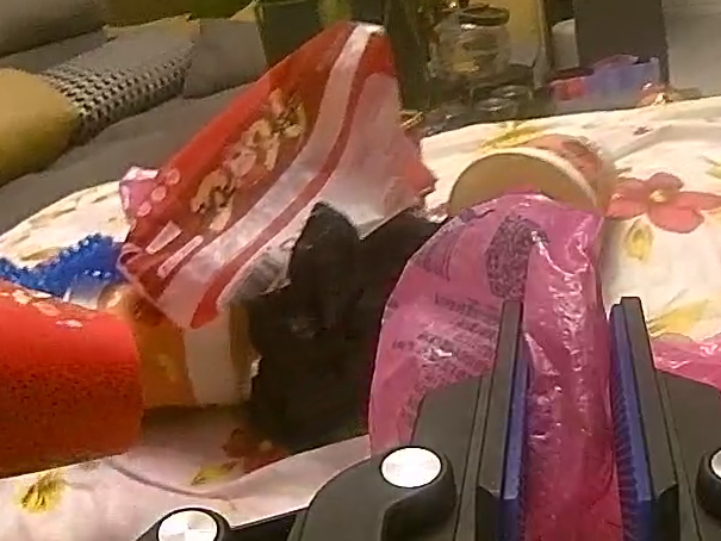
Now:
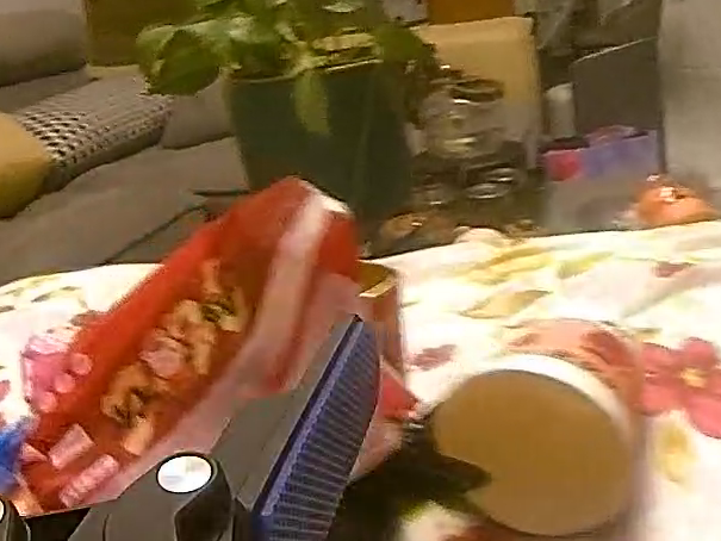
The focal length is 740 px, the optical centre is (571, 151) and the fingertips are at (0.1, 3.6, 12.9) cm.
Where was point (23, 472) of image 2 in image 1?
[123, 263]
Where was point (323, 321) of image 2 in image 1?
[366, 112]
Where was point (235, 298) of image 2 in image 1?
[297, 112]
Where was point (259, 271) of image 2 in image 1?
[316, 88]
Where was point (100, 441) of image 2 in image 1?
[189, 228]
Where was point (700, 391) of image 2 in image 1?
[663, 204]
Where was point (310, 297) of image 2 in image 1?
[356, 98]
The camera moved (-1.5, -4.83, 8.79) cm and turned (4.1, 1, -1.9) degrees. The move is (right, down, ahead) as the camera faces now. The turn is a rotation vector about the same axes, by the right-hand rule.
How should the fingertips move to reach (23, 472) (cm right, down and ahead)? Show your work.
Same point in image 1: (123, 263)
Lens distortion: too large to triangulate
Estimated depth ≈ 18.6 cm
Right of the camera ≈ -19.1 cm
Down from the camera ≈ 11.2 cm
From the fingertips = (right, down, depth) - fingertips = (-19.1, 11.2, 18.6) - (0.1, 3.6, 12.9) = (-19.2, 7.6, 5.7) cm
Would closing now pinch that exact spot? no
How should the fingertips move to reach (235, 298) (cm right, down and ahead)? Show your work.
Same point in image 1: (297, 112)
Lens distortion: too large to triangulate
Estimated depth ≈ 22.8 cm
Right of the camera ≈ -11.4 cm
Down from the camera ≈ 5.0 cm
From the fingertips = (right, down, depth) - fingertips = (-11.4, 5.0, 22.8) - (0.1, 3.6, 12.9) = (-11.5, 1.4, 9.9) cm
Would closing now pinch that exact spot? no
